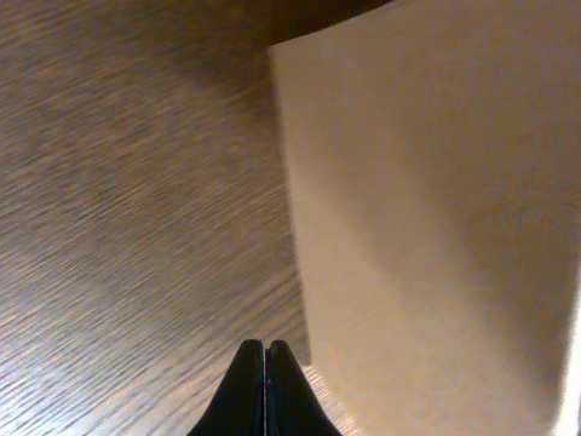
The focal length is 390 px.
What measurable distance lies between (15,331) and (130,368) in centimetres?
4.0

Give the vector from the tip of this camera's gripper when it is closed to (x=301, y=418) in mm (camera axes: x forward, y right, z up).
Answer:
(-36, 7, 4)

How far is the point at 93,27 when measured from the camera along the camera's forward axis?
108mm

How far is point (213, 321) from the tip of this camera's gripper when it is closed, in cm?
6.0

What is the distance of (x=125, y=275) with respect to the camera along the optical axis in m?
0.131

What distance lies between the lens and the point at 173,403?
15.2cm

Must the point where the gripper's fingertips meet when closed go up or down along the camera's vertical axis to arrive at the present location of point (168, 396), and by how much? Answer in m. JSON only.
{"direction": "down", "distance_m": 0.035}

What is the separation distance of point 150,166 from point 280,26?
6.3 centimetres

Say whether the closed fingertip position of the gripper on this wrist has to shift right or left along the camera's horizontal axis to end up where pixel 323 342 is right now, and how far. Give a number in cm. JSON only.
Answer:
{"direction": "right", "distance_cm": 1.9}

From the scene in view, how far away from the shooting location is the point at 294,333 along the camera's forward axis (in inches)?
6.62

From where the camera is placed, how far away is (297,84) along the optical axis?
0.422 ft

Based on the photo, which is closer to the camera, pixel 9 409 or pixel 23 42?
pixel 23 42

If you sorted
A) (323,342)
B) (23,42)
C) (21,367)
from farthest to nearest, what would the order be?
(323,342) → (21,367) → (23,42)

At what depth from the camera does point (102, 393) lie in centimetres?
13.8

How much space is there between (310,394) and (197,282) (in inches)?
3.35

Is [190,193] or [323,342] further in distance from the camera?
[323,342]

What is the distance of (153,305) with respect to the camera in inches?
5.43

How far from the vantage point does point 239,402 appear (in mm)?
63

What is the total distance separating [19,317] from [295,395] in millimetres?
103

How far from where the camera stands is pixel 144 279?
0.440ft

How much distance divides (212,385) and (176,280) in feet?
0.163

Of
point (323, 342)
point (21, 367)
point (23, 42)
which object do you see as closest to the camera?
point (23, 42)

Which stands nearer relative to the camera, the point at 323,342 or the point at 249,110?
the point at 249,110

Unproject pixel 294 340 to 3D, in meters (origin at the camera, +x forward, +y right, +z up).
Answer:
(0.169, 0.002, -0.053)

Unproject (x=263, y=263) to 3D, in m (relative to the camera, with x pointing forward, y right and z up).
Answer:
(0.153, -0.011, -0.018)

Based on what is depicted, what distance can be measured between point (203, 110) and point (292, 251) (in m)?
0.063

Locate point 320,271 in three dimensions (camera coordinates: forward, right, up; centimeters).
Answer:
(15.0, 1.1, -2.0)
